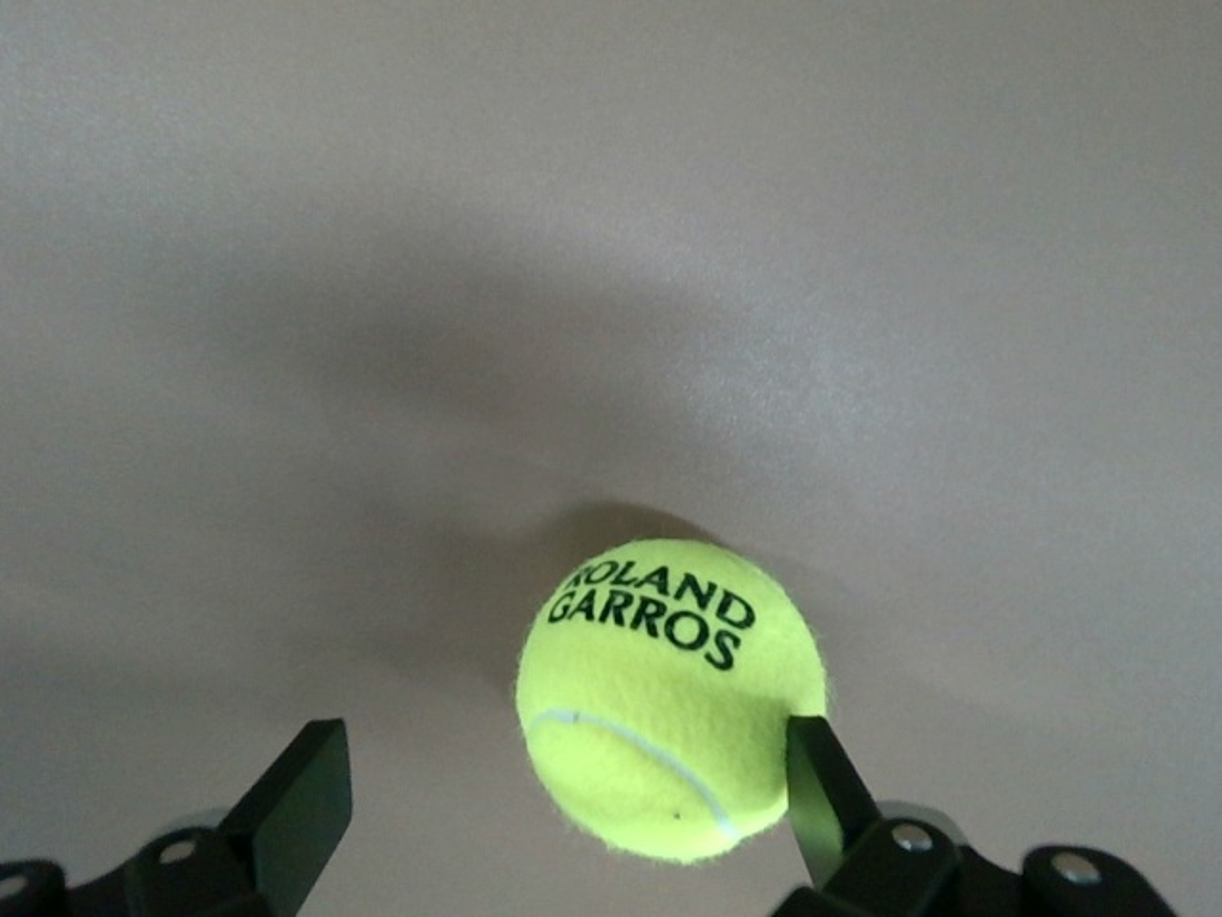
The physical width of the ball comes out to 2.2 inches.
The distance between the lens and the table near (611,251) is 6.6 inches.
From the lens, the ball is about 5.4 inches away.
